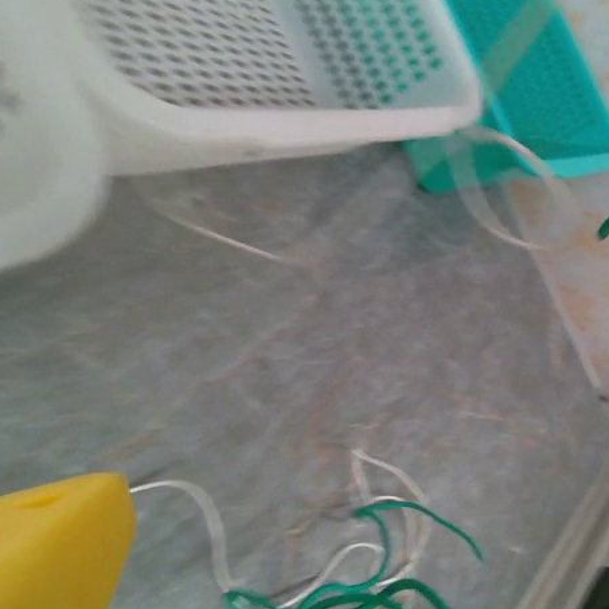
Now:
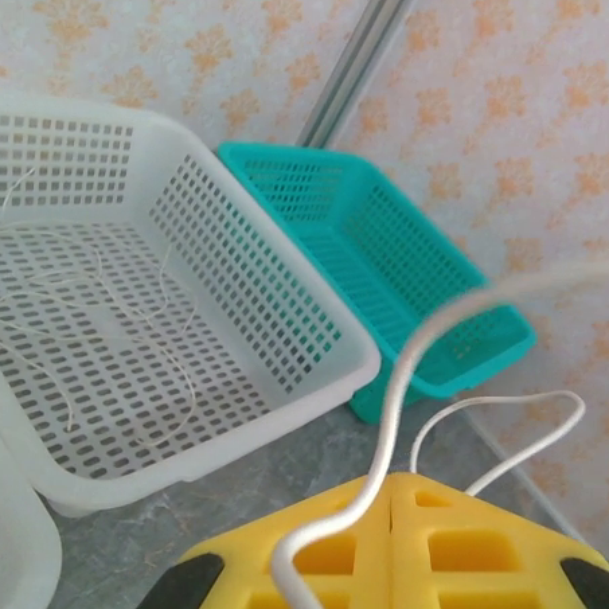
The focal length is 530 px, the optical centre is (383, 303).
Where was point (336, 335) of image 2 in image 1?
[435, 63]
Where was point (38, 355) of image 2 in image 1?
out of view
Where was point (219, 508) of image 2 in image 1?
[262, 223]
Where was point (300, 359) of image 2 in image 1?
[379, 85]
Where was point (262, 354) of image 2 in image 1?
[332, 69]
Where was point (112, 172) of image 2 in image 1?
out of view
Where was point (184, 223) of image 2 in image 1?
out of view
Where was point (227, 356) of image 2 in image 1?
[290, 60]
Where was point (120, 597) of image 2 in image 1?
[146, 278]
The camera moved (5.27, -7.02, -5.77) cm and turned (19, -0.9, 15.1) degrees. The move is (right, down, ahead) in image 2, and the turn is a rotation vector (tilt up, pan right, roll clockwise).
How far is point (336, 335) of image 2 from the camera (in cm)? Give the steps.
In image 1: (435, 63)
Lens distortion: small
Without the rotation = (435, 63) rotated by (-19, 0.9, -15.1) degrees = (402, 246)
Shift in y = 246 - 335 = -89 px
Pixels from centre = 246 - 303 = -57 px
Depth = (focal length * move down - pixels from centre * move ahead) / shift = (530 * (-7.02) - (-57) * (-5.77)) / (-89) = (-3720.6 - 328.89) / (-89) = -4049.49 / (-89) = 45.5 cm
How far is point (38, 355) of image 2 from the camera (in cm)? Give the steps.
In image 1: out of view, so can't triangulate
Estimated depth ≈ 38.2 cm
